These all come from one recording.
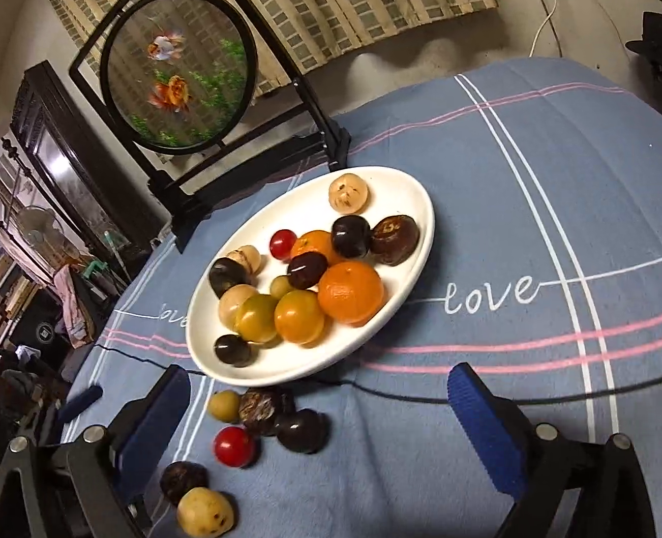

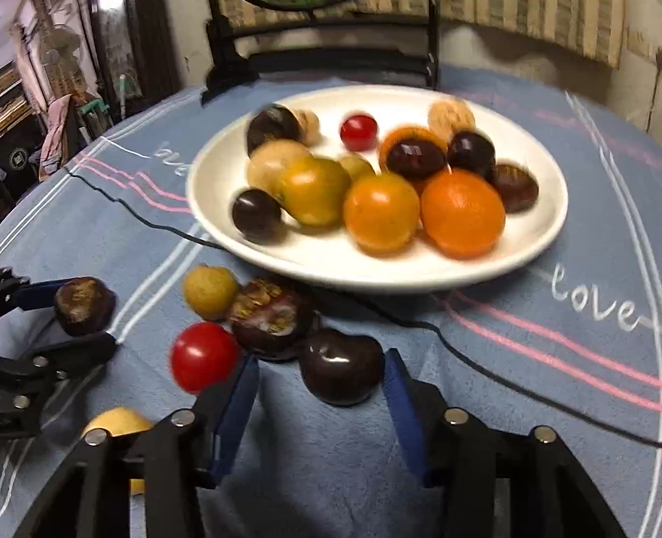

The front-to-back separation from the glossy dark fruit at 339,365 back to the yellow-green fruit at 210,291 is 0.03m.
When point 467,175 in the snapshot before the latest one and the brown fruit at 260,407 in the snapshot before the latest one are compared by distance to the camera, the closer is the brown fruit at 260,407 in the snapshot before the latest one.
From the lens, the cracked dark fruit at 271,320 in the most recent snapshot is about 0.13m away.
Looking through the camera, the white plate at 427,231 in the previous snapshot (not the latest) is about 0.21m away.
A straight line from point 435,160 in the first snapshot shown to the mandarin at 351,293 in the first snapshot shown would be 0.20m long.
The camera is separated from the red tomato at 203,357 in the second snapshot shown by 0.11m.
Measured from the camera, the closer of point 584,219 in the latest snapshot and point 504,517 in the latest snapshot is point 504,517 in the latest snapshot.
